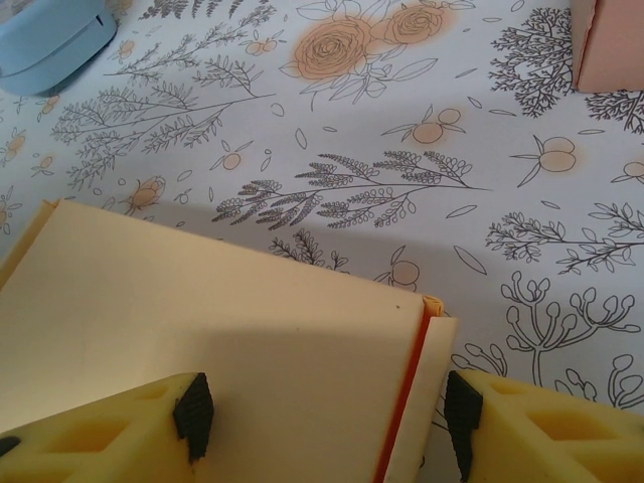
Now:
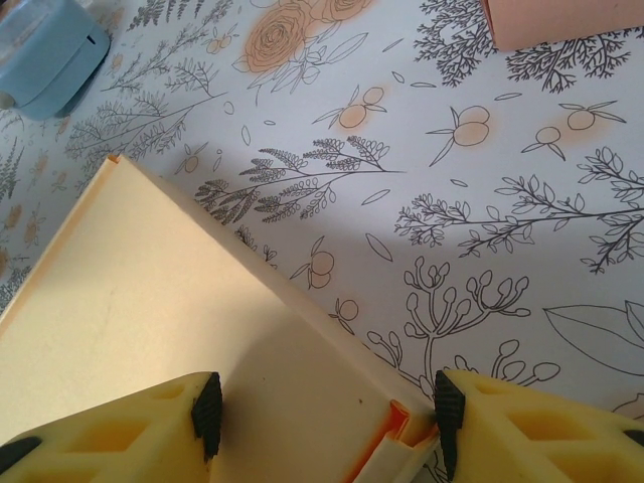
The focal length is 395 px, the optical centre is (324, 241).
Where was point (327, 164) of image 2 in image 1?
[403, 175]
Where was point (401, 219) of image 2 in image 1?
[493, 235]
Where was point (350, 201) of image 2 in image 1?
[433, 213]
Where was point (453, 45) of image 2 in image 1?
[530, 81]
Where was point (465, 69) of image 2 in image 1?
[545, 104]
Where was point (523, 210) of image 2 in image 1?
[620, 234]
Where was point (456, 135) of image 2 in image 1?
[542, 161]
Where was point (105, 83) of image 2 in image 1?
[110, 67]
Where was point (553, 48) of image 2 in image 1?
[630, 96]
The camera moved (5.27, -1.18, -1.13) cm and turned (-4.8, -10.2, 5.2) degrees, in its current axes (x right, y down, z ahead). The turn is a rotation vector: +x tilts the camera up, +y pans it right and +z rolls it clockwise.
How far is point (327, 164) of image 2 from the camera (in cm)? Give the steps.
Match in image 1: (403, 175)
Lens distortion: small
Without the rotation = (403, 175) rotated by (4.8, 10.2, -5.2) degrees = (473, 125)
Shift in x = 473 - 327 = 146 px
Pixels from centre = 473 - 324 = 149 px
Depth = (focal length * move right - pixels from centre * move ahead) / shift = (395 * 5.27 - 149 * (-1.13)) / 146 = (2081.65 - (-168.37)) / 146 = 2250.02 / 146 = 15.4 cm
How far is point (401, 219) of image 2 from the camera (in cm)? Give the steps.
Match in image 1: (493, 235)
Lens distortion: small
Without the rotation = (493, 235) rotated by (4.8, 10.2, -5.2) degrees = (583, 179)
Shift in x = 583 - 401 = 182 px
Pixels from centre = 583 - 324 = 259 px
Depth = (focal length * move right - pixels from centre * move ahead) / shift = (395 * 5.27 - 259 * (-1.13)) / 182 = (2081.65 - (-292.67)) / 182 = 2374.32 / 182 = 13.0 cm
